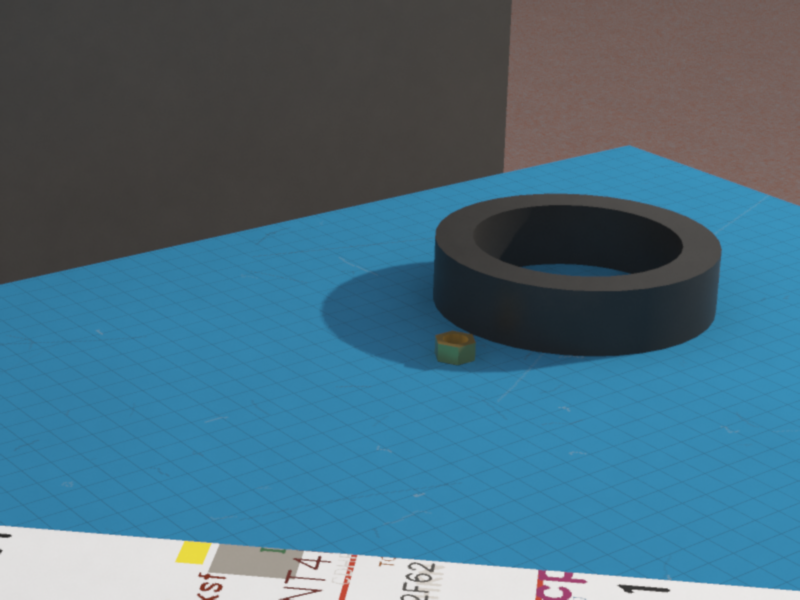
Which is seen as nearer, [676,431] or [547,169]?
[676,431]

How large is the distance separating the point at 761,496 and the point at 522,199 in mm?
207

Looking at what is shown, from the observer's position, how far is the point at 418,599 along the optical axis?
51.4cm

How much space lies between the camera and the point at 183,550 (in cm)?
53.5

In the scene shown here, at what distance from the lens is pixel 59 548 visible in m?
0.53

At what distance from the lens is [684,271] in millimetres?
680

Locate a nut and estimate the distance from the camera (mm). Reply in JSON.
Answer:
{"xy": [455, 348], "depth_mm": 656}

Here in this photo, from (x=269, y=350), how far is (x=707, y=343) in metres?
0.15

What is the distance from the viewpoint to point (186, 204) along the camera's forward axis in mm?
879

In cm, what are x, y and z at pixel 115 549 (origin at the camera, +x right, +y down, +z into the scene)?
(-7.8, 6.8, 53.4)

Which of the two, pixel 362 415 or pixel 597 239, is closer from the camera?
pixel 362 415

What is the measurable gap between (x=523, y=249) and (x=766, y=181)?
2580mm

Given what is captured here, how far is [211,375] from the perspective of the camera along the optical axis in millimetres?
645

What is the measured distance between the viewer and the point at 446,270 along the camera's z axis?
0.69 meters

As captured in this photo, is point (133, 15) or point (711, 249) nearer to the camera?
point (711, 249)

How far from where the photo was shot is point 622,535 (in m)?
0.55

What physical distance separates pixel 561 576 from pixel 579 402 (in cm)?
11.5

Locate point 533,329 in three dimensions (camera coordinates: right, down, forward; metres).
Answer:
(0.046, 0.010, 0.669)
